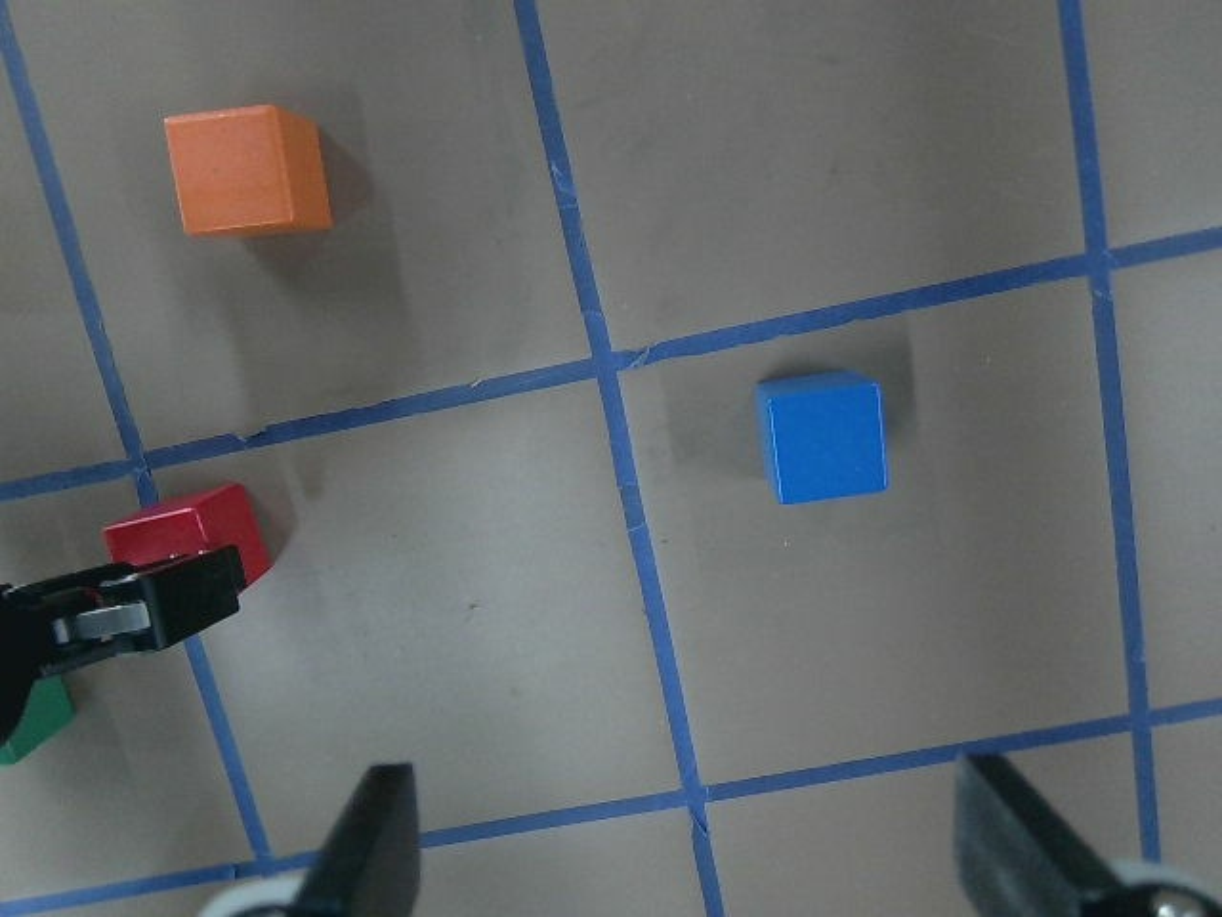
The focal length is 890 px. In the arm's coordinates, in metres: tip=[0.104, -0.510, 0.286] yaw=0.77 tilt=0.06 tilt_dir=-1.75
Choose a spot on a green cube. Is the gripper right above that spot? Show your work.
Green cube: at (48, 711)
Going straight down, the gripper lands at: (666, 491)
Gap right in the picture ≈ -0.328 m
Gap up in the picture ≈ -0.113 m
Picture right, in the arm's axes = (cos(yaw), sin(yaw)) = (cos(0.77), sin(0.77)) = (0.718, 0.696)
Picture up, in the arm's axes = (-sin(yaw), cos(yaw)) = (-0.696, 0.718)
Move = gap right * picture right + gap up * picture up = -0.328 * (0.718, 0.696) + (-0.113) * (-0.696, 0.718) = (-0.157, -0.309) m
New position = tip + move = (0.104, -0.510) + (-0.157, -0.309) = (-0.053, -0.819) m
Length of the move = sqrt((-0.157)^2 + (-0.309)^2) = 0.347 m
Lined up (within 0.02 m)? 0.347 >= 0.02, so no
